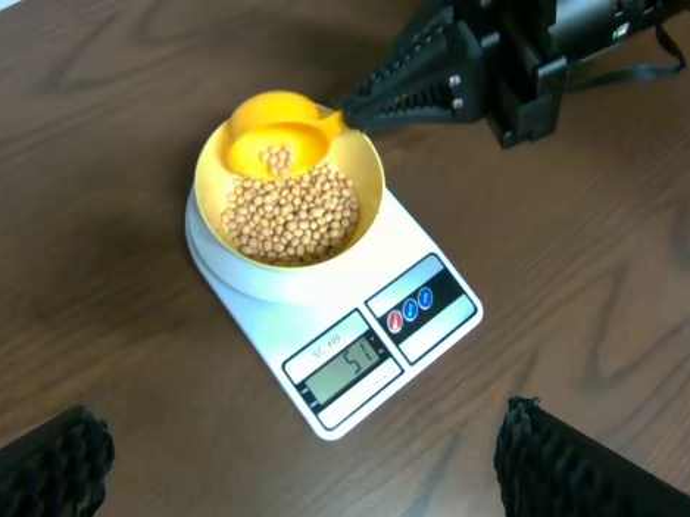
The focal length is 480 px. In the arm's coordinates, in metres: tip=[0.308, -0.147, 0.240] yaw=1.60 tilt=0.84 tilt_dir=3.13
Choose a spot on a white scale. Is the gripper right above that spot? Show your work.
White scale: at (350, 323)
Going straight down, the gripper lands at: (286, 452)
Error right in the image ≈ 0.042 m
Error up in the image ≈ 0.085 m
Image right, in the arm's axes = (cos(yaw), sin(yaw)) = (cos(1.60), sin(1.60)) = (-0.029, 1.000)
Image up, in the arm's axes = (-sin(yaw), cos(yaw)) = (-1.000, -0.029)
Move = error right × image right + error up × image up = 0.042 × (-0.029, 1.000) + 0.085 × (-1.000, -0.029) = (-0.086, 0.040) m
Target = tip + move = (0.308, -0.147) + (-0.086, 0.040) = (0.222, -0.107) m
Distance to move = √((-0.086)² + 0.040²) = 0.095 m
Lined up (within 0.02 m)? 0.095 ≥ 0.02, so no
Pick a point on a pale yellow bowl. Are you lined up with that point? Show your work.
Pale yellow bowl: at (353, 155)
Going straight down, the gripper lands at: (286, 452)
Error right in the image ≈ 0.040 m
Error up in the image ≈ 0.189 m
Image right, in the arm's axes = (cos(yaw), sin(yaw)) = (cos(1.60), sin(1.60)) = (-0.029, 1.000)
Image up, in the arm's axes = (-sin(yaw), cos(yaw)) = (-1.000, -0.029)
Move = error right × image right + error up × image up = 0.040 × (-0.029, 1.000) + 0.189 × (-1.000, -0.029) = (-0.190, 0.035) m
Target = tip + move = (0.308, -0.147) + (-0.190, 0.035) = (0.118, -0.112) m
Distance to move = √((-0.190)² + 0.035²) = 0.193 m
Lined up (within 0.02 m)? 0.193 ≥ 0.02, so no
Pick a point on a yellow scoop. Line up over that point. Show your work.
Yellow scoop: at (278, 118)
Going straight down, the gripper lands at: (286, 452)
Error right in the image ≈ -0.011 m
Error up in the image ≈ 0.176 m
Image right, in the arm's axes = (cos(yaw), sin(yaw)) = (cos(1.60), sin(1.60)) = (-0.029, 1.000)
Image up, in the arm's axes = (-sin(yaw), cos(yaw)) = (-1.000, -0.029)
Move = error right × image right + error up × image up = -0.011 × (-0.029, 1.000) + 0.176 × (-1.000, -0.029) = (-0.176, -0.016) m
Target = tip + move = (0.308, -0.147) + (-0.176, -0.016) = (0.132, -0.163) m
Distance to move = √((-0.176)² + (-0.016)²) = 0.177 m
Lined up already (within 0.02 m)? 0.177 ≥ 0.02, so no
